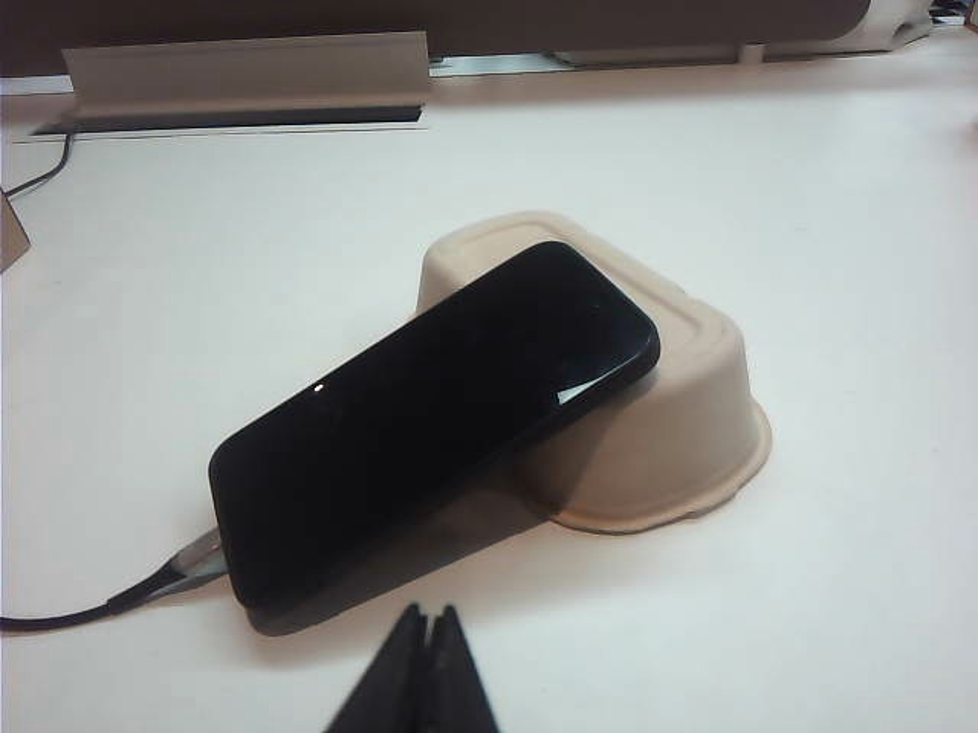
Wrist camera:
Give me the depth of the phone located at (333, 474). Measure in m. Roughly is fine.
0.24 m

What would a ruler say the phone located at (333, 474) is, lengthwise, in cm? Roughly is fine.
16 cm

